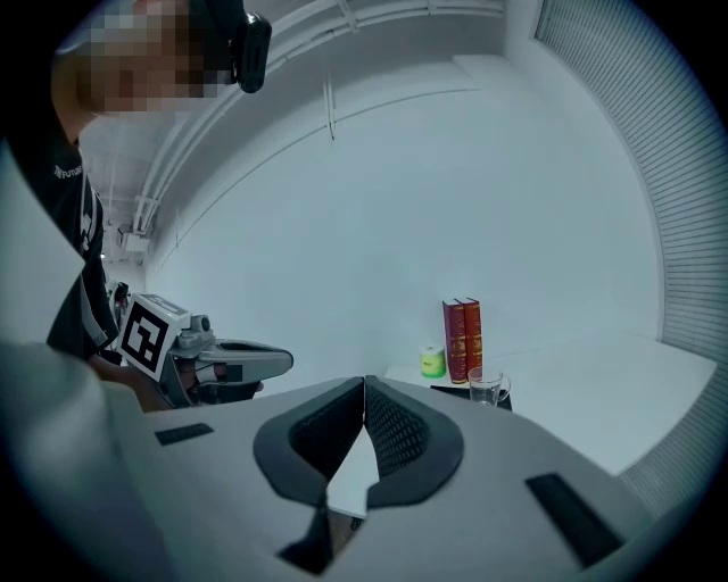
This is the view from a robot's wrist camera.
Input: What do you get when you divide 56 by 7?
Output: Dividing 56 by 7 gives 8.
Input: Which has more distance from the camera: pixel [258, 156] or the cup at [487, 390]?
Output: pixel [258, 156]
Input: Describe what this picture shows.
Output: A fisheye view past a gripper's black jaws shows a white table with red books, a green container and a clear glass mug, while a person at the left holds another gripper device.
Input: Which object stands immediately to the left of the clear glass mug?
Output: Red books
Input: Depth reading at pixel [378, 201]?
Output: around 72.2 cm
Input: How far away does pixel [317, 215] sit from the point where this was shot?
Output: around 81.9 cm
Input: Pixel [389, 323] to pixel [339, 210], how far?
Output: around 57.9 cm
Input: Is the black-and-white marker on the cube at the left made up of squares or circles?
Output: Squares
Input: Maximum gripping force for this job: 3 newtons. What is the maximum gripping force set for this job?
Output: 3 newtons
